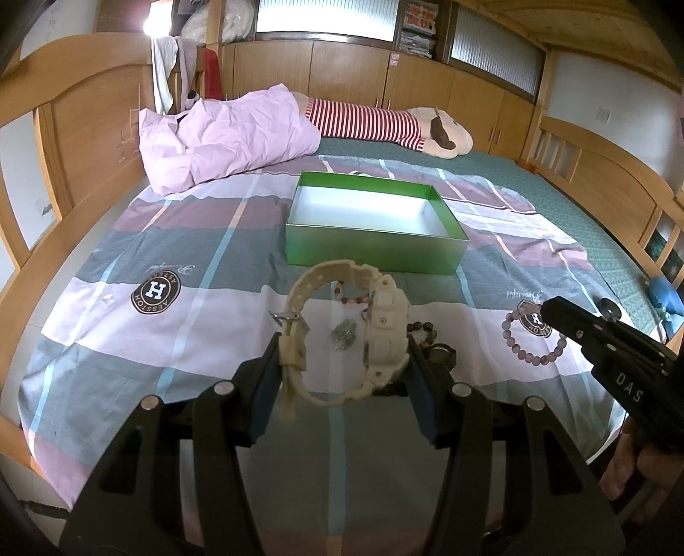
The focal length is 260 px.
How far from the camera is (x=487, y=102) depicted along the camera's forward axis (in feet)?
3.71

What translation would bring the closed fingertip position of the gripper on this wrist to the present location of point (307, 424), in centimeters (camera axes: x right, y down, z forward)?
(-3.2, 11.1, 8.8)

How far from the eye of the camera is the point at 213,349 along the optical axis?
0.26 m

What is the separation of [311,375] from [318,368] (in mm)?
12

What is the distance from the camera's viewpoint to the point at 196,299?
0.31 metres

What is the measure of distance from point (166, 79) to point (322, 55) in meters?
0.77

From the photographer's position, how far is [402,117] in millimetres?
1013

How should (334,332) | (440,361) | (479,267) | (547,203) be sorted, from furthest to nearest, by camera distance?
(547,203) → (479,267) → (334,332) → (440,361)

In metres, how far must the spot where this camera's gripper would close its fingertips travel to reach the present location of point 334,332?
0.18

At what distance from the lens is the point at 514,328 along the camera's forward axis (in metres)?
0.33

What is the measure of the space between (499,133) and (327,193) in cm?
144.5

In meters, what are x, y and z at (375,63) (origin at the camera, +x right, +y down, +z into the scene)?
(0.168, -1.022, 0.991)

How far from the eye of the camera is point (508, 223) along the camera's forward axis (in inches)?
23.82

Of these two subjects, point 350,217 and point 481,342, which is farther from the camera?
point 350,217

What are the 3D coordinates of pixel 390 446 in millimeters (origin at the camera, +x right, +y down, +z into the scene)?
(46, 167, 207)

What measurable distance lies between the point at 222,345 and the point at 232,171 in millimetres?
492

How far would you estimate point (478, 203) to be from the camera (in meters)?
0.67

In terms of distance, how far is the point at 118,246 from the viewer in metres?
0.36

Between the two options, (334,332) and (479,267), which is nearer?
(334,332)

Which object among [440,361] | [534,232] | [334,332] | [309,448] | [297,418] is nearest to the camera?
[309,448]

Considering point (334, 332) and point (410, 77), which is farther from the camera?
point (410, 77)

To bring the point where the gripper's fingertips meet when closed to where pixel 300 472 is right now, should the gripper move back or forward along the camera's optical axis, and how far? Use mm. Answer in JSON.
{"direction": "forward", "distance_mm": 50}

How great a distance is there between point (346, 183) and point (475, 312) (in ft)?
1.11

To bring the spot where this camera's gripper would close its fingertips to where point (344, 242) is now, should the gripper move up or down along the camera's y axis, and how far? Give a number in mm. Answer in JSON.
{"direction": "up", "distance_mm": 74}

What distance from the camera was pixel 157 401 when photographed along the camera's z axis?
6.2 cm

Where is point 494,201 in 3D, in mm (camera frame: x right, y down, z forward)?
(475, -217, 699)

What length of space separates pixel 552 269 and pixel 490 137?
124.1 centimetres
